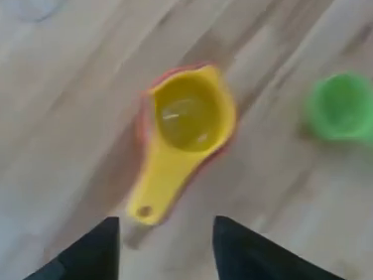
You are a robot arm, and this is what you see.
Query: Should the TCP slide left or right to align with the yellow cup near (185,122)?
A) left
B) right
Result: B)
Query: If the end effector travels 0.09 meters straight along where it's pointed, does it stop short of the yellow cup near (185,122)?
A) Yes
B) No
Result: A)
